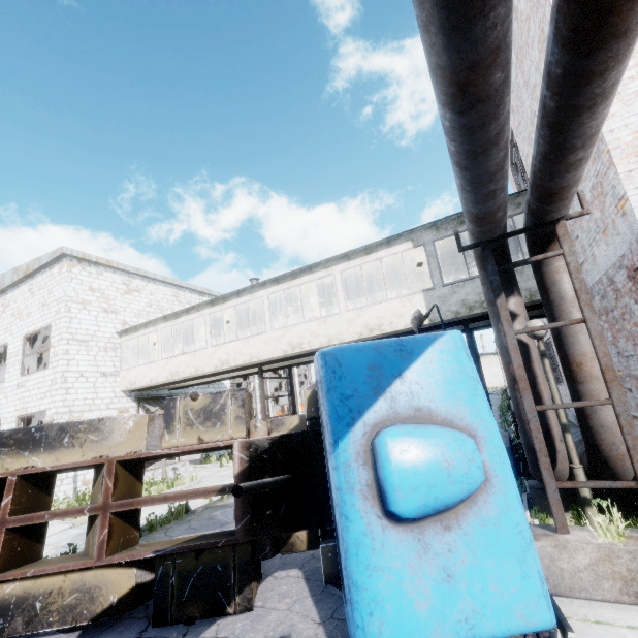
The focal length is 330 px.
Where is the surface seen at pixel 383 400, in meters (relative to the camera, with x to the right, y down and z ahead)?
(0.68, 0.85, 3.46)

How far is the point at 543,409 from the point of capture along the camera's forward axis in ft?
14.9

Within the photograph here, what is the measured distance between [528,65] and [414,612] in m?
10.9

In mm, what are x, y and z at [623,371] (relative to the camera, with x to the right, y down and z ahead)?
(6415, 1104, 6888)

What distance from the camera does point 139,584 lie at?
500cm

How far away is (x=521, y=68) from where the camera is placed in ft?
28.0

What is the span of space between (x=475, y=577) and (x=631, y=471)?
3.87 meters

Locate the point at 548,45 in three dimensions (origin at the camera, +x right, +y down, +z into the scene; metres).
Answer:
(1.78, -2.11, 2.55)

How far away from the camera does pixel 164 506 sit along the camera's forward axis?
1098 cm

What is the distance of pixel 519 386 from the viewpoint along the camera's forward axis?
4731 mm

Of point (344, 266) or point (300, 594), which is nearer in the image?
point (300, 594)

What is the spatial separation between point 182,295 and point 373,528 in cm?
2111

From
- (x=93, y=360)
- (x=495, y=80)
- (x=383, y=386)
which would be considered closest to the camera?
(x=495, y=80)

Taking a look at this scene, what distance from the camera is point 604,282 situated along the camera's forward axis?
666 centimetres

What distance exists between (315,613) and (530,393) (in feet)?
13.7

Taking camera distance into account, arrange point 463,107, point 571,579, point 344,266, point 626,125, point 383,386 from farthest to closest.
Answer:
point 344,266 → point 626,125 → point 571,579 → point 383,386 → point 463,107

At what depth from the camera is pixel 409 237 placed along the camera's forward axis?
1061cm

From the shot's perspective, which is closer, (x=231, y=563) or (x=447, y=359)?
(x=447, y=359)

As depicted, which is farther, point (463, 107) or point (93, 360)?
point (93, 360)

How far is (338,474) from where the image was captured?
3.29 metres

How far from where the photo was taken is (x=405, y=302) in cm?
1036

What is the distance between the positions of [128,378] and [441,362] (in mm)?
17076

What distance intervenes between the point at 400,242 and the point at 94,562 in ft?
33.7
